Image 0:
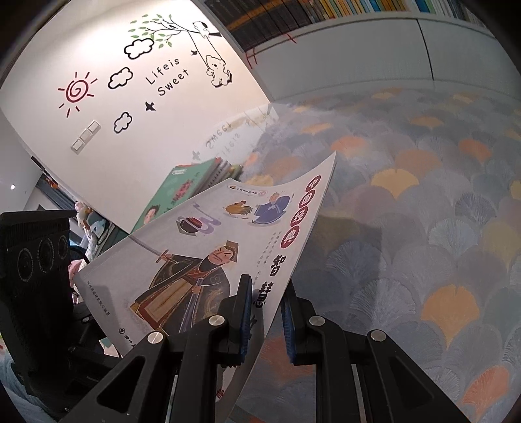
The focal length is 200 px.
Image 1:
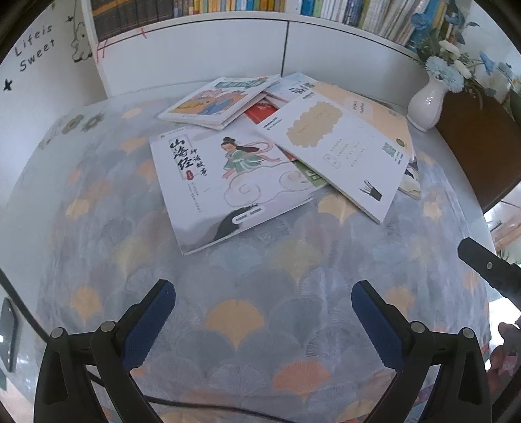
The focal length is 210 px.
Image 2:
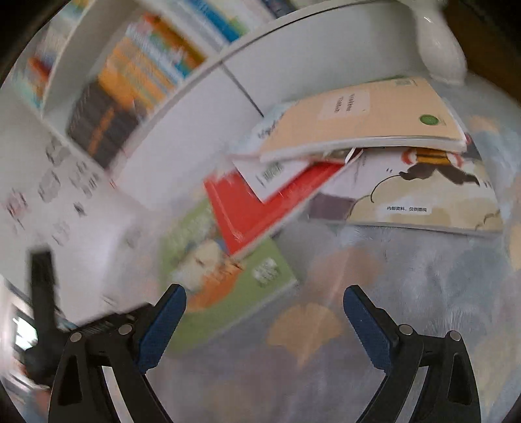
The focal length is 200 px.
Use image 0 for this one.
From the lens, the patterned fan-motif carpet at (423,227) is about 0.138 m away.
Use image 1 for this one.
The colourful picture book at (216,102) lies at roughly 0.359 m from the camera.
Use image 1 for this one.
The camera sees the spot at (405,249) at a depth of 0.227 m.
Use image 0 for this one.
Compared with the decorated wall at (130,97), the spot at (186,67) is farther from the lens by 0.294 m.
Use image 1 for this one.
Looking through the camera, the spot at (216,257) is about 0.211 m away.
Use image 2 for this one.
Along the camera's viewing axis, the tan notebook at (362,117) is 0.167 m out.
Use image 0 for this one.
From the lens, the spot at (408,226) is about 0.147 m away.
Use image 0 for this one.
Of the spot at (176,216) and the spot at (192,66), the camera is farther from the spot at (192,66).
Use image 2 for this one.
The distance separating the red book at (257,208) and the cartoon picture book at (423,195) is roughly 0.155 m.
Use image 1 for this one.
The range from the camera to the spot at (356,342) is 0.170 m.
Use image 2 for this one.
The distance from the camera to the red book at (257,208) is 0.205 m.
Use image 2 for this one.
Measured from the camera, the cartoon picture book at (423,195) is 0.109 m away.
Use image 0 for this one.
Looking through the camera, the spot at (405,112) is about 0.223 m away.
